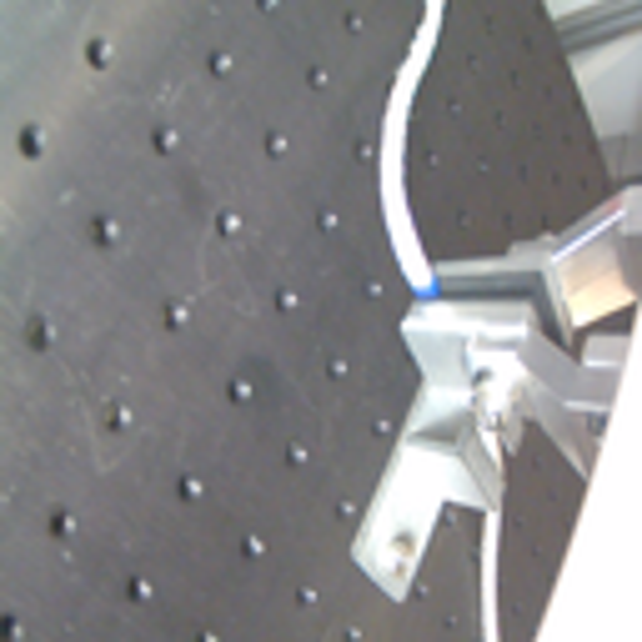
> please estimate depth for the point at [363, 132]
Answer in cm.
approx. 17.3 cm
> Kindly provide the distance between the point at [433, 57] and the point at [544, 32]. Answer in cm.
approx. 10.4 cm
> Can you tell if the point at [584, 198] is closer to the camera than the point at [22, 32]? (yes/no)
no
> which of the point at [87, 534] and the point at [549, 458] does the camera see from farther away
the point at [549, 458]
